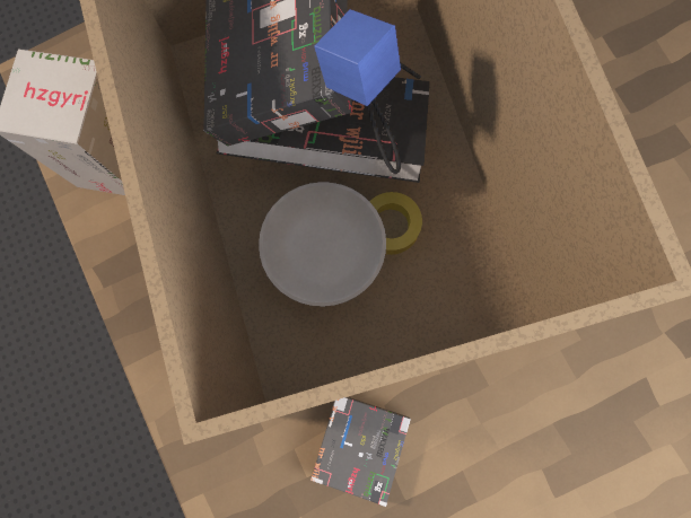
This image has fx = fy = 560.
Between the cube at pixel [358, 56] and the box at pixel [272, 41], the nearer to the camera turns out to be the cube.
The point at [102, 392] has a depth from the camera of 50.0 inches.
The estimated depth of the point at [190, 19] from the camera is 20.9 inches.
